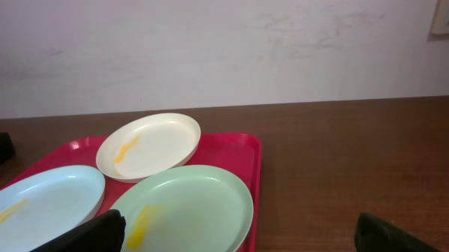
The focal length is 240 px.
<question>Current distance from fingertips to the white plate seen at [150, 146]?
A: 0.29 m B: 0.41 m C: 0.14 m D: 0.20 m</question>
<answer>B</answer>
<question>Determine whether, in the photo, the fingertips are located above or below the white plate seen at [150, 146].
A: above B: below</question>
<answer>B</answer>
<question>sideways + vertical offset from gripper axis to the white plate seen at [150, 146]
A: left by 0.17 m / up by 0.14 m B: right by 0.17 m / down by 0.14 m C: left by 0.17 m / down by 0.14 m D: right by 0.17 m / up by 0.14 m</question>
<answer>C</answer>
